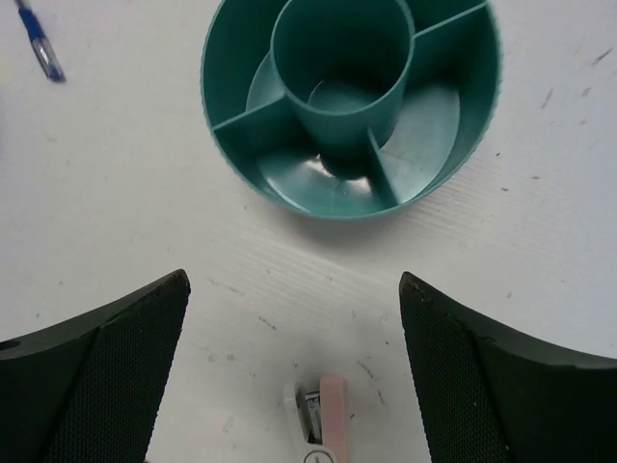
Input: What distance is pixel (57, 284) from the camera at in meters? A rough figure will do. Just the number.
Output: 0.31
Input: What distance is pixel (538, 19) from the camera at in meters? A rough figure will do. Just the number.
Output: 0.26
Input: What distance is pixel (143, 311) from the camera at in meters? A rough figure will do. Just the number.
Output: 0.11
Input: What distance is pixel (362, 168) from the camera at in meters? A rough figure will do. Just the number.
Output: 0.25
